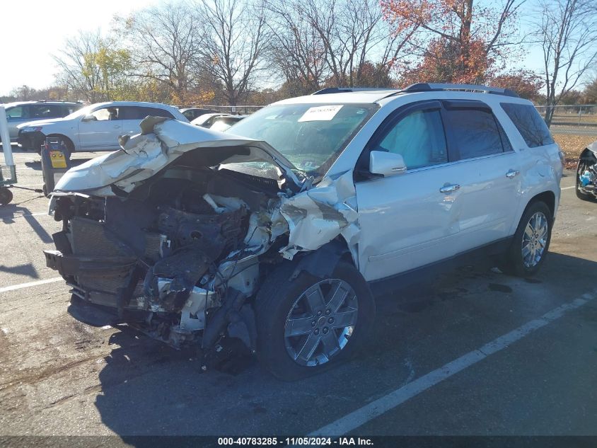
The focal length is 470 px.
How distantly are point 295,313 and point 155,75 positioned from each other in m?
35.8

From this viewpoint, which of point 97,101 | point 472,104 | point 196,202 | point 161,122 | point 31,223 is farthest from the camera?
point 97,101

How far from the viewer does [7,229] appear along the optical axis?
6.88m

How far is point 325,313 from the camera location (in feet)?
10.8

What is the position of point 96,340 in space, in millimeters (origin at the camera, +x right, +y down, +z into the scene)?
(-1604, 921, 3745)

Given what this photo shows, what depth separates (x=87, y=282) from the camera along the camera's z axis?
128 inches

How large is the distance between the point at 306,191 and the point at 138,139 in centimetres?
111

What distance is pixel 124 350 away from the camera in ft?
11.8

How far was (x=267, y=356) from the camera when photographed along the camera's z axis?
3.03m

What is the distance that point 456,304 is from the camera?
4596 millimetres

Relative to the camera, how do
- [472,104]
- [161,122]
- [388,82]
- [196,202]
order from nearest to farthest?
[161,122] < [196,202] < [472,104] < [388,82]

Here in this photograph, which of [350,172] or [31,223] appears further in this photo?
[31,223]

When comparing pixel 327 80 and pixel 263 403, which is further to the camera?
pixel 327 80

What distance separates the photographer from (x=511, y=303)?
463 cm

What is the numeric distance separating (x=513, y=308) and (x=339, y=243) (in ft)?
7.39

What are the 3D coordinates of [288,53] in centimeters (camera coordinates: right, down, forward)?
(-42, -757, 2094)

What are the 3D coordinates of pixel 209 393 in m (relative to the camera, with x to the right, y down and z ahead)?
(-0.58, 1.11, 3.07)

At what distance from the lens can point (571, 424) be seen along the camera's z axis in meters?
2.84

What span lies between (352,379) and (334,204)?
122 centimetres

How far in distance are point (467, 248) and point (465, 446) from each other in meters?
2.21

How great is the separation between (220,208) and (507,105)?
3.50 meters

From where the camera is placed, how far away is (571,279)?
17.6 ft

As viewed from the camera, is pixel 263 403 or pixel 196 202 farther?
pixel 196 202
